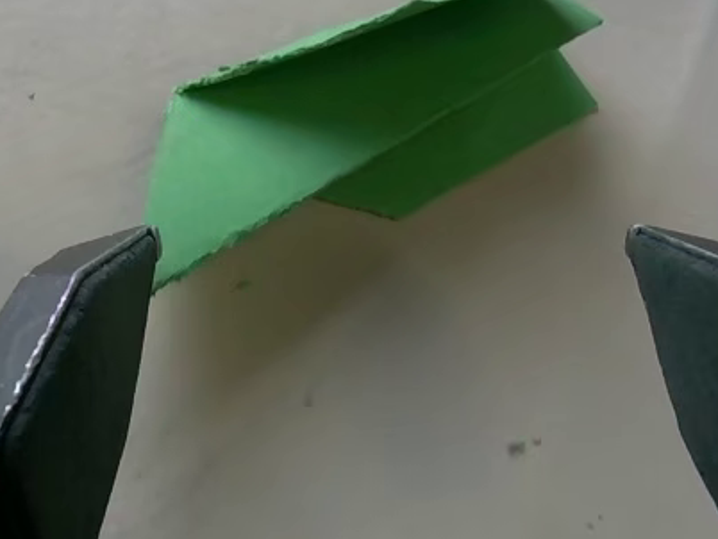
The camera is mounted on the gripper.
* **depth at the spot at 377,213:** 16.2 cm
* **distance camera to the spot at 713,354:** 8.3 cm
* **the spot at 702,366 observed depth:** 8.6 cm
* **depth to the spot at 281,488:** 13.2 cm
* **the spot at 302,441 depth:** 13.7 cm
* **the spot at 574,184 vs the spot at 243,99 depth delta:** 5.1 cm
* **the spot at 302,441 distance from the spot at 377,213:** 5.4 cm
